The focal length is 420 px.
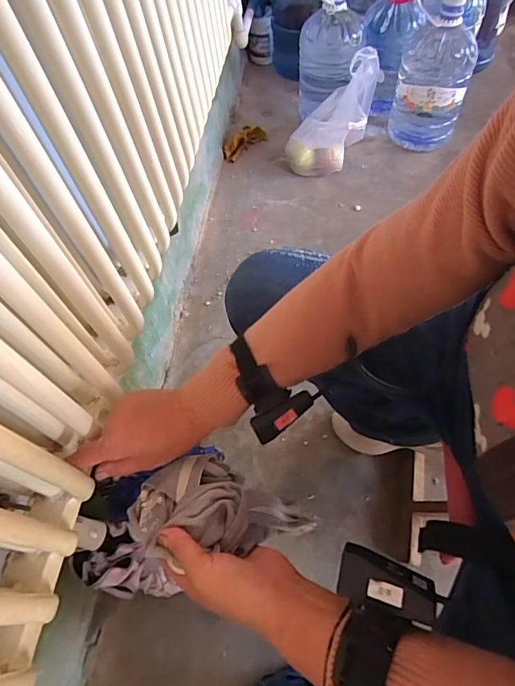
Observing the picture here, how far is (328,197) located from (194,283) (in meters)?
0.48

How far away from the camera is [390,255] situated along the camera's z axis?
0.33 metres

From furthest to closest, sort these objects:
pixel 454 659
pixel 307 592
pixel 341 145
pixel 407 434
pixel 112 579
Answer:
pixel 341 145
pixel 407 434
pixel 112 579
pixel 307 592
pixel 454 659

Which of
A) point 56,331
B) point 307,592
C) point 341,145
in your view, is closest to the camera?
point 307,592

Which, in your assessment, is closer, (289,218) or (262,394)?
(262,394)

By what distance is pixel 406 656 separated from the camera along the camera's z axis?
1.026 feet

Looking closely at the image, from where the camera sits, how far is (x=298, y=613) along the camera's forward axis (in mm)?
348

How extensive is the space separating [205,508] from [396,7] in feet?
4.77

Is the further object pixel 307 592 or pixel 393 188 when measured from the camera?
pixel 393 188

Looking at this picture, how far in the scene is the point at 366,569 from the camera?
1.111 feet

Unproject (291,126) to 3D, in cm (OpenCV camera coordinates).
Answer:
(12.5, -79.7, 144.0)

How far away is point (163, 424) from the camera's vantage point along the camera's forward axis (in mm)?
438

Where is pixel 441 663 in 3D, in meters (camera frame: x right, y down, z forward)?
(0.123, 0.210, 0.307)

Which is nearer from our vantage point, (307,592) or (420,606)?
(420,606)

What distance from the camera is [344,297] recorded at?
15.46 inches

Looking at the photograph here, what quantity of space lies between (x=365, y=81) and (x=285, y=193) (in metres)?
0.38

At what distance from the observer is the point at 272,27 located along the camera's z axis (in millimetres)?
1472

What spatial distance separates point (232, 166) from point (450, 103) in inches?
26.70

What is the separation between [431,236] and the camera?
0.30 metres

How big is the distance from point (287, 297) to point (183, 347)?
1.996 feet

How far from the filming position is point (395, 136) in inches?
51.48

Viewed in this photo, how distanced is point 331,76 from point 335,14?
0.539 feet

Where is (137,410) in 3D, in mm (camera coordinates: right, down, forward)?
(-121, 65, 437)
